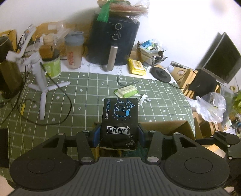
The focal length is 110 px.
Q1. How far apart are the spot at pixel [42, 81] and the white tripod at [44, 84] in real space, point to point?
A1. 0.8 inches

Q2. how far is it the black tissue pack at [119, 120] to the spot at pixel [185, 85]
A2. 28.9 inches

Q3. camera-to-spot at pixel [88, 50] minus camera-to-black tissue pack at [119, 120]?
A3. 16.3 inches

Q4. Verify: the spot at pixel [42, 81] has smaller depth from the camera than the spot at pixel [120, 48]. (Y/N)
A4. Y

Q5. Which sits in front relative to the camera, the spot at pixel [185, 85] or the white tripod at [44, 84]?
A5. the white tripod at [44, 84]

Q6. What's the z-distance of the spot at pixel [29, 105] from the camera?
A6. 13.6 inches

